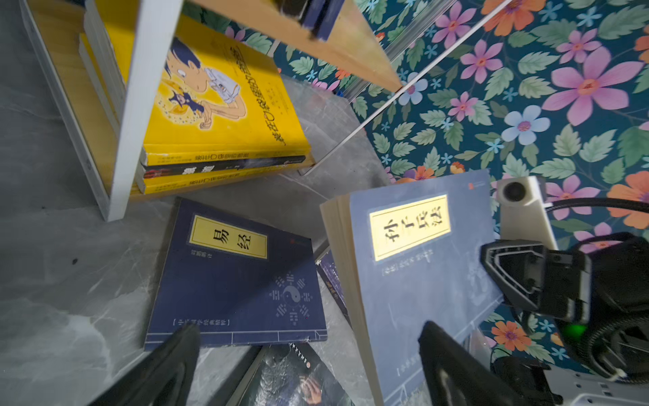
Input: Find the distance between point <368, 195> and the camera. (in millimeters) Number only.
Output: 150
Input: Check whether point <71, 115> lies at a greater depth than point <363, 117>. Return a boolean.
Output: False
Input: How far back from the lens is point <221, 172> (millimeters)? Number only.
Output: 243
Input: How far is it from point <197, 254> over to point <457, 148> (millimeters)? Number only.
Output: 733
